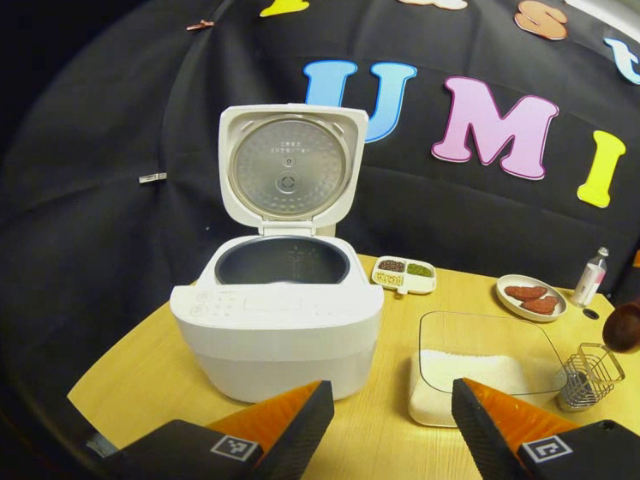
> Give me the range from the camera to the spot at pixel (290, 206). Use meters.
0.486 meters
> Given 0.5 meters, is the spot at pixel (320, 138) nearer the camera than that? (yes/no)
Yes
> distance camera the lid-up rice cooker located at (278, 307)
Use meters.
0.244 meters
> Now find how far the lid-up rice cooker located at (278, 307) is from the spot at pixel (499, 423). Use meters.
0.206 meters
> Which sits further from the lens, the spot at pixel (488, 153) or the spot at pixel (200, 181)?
The spot at pixel (200, 181)
